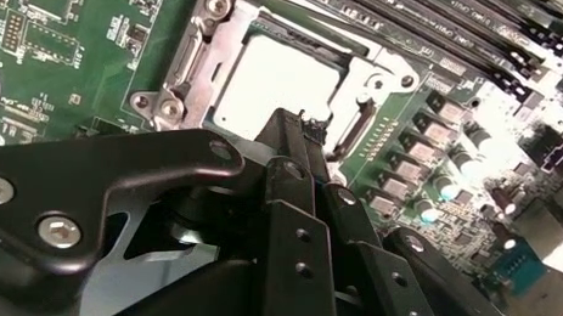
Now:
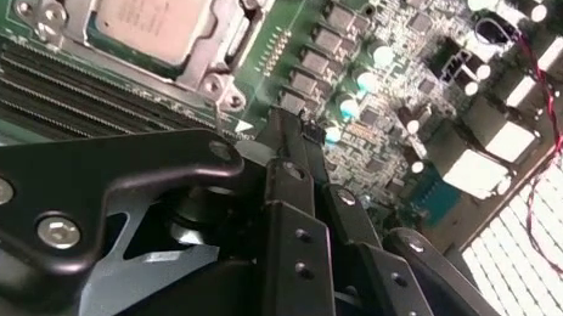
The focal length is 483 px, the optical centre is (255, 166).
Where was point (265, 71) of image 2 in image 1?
[369, 156]
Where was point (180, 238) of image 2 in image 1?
moved
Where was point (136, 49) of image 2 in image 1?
hidden
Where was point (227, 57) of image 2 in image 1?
[337, 146]
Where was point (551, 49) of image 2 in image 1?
out of view
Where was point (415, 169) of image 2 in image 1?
[506, 246]
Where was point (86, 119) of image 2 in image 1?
hidden
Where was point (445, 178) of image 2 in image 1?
[544, 260]
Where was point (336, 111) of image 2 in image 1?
[432, 191]
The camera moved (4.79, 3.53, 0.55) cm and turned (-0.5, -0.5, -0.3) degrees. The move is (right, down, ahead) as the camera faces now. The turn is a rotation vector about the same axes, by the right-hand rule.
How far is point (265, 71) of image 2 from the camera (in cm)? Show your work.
In image 1: (369, 156)
Lens distortion: small
With the camera's turn undone = (369, 156) rotated by (0.5, 0.5, 0.3) degrees = (374, 152)
Parallax in x = 374 - 265 = 109 px
Pixels from centre = 374 - 255 = 119 px
Depth = (focal length * move right - pixels from centre * move ahead) / parallax = (483 * 4.79 - 119 * 0.55) / 109 = (2313.57 - 65.45) / 109 = 2248.12 / 109 = 20.6 cm
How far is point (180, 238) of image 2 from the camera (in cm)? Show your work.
In image 1: it moved, so can't triangulate
Depth: about 10.7 cm
